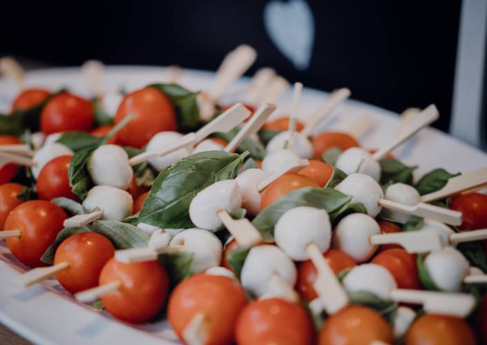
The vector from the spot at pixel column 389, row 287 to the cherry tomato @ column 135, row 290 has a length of nine centimetres.
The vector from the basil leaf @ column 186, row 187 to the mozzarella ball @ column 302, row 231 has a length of six centimetres.
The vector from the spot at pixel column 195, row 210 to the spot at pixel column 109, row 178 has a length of five centimetres.
